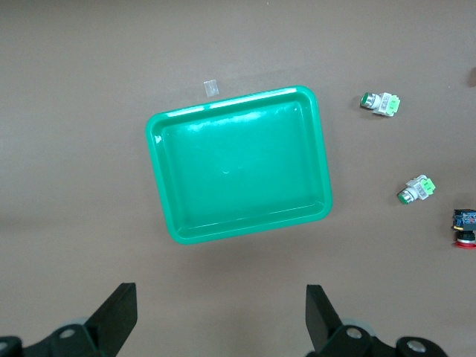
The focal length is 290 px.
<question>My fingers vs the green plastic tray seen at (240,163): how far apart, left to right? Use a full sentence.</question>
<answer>The sideways correction needed to align the end effector with the green plastic tray seen at (240,163) is 0.010 metres to the right.</answer>
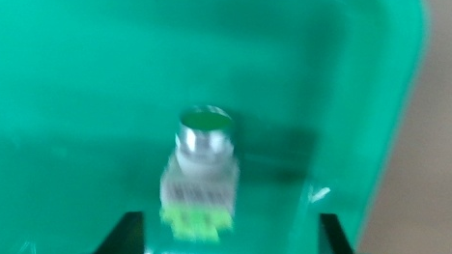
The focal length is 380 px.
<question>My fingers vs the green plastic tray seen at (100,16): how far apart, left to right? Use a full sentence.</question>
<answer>The sideways correction needed to align the end effector with the green plastic tray seen at (100,16) is 0.066 metres to the left.</answer>
